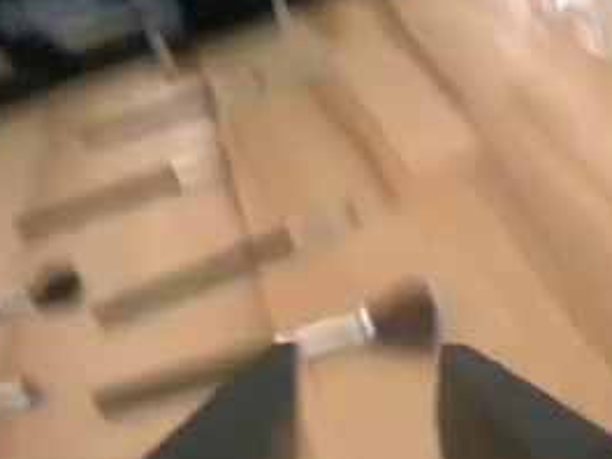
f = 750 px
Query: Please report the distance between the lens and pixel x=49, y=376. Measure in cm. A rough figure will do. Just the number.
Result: 35
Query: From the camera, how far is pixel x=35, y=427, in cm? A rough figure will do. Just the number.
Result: 32
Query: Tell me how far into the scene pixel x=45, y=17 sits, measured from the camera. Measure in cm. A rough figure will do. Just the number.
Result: 84
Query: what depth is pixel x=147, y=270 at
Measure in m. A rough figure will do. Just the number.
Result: 0.40
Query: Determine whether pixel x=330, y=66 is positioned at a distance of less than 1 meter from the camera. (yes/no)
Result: yes
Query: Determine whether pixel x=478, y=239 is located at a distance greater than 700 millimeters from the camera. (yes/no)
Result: no
